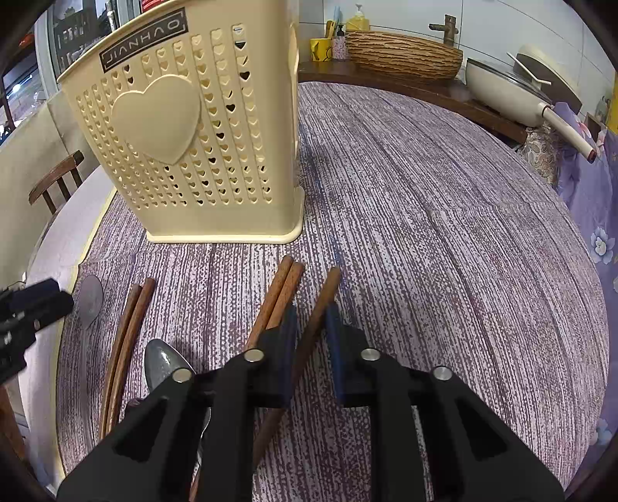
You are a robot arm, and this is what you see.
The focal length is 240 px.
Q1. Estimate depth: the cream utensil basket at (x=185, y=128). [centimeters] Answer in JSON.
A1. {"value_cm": 9.1}

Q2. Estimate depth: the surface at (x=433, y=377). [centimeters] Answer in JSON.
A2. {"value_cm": 6.1}

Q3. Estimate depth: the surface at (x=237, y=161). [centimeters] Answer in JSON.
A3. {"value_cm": 11.1}

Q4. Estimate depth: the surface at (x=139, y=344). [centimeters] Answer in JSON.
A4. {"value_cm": 11.5}

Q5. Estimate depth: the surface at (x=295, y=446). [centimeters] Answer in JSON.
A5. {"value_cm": 8.5}

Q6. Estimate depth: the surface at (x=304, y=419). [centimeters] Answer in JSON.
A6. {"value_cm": 9.4}

